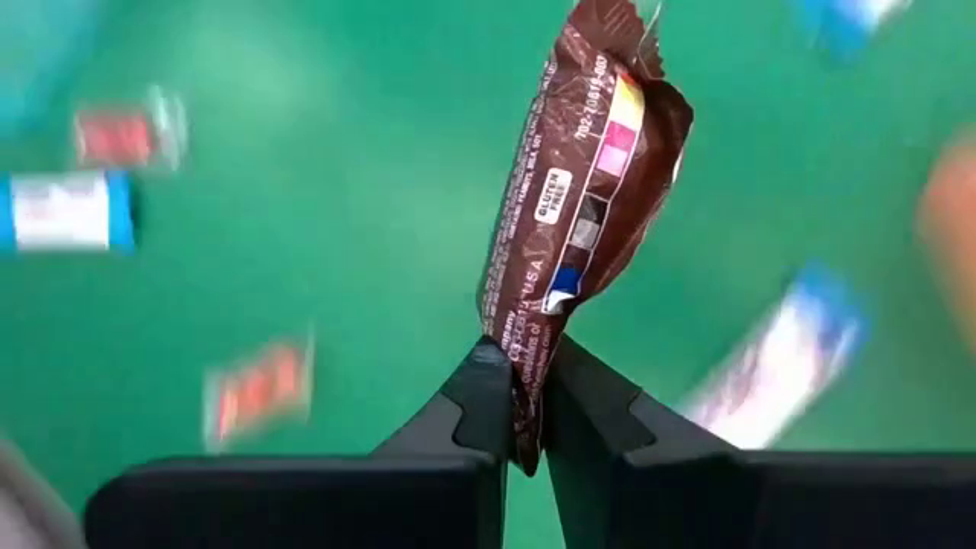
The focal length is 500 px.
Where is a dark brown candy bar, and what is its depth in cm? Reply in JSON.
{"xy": [607, 122], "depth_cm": 7.6}
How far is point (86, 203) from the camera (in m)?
0.277
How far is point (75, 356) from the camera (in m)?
0.292
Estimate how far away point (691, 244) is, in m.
0.204
